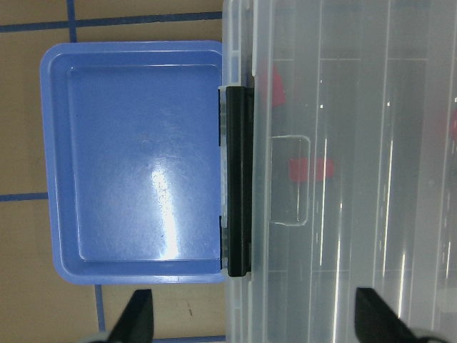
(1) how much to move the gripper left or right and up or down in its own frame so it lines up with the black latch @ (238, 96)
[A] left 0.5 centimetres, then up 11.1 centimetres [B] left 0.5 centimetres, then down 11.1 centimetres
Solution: A
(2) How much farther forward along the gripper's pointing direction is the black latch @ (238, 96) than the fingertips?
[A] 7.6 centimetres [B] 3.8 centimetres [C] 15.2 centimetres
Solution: C
